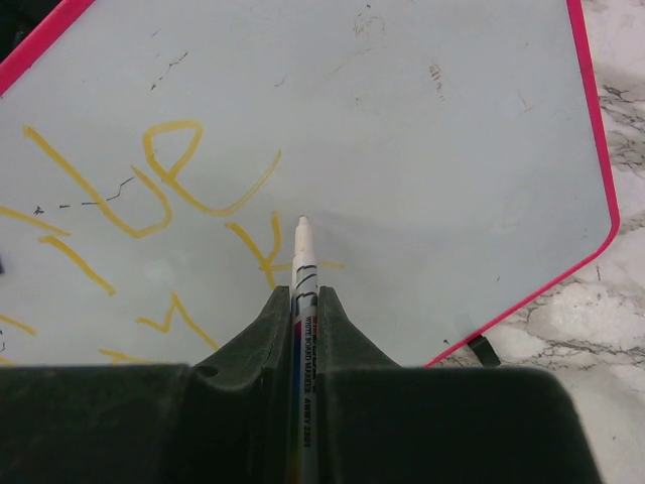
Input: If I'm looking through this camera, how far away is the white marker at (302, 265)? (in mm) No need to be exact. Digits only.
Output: 153
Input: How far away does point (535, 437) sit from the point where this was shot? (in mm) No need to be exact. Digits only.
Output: 31
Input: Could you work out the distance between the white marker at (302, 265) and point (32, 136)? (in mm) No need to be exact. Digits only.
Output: 110
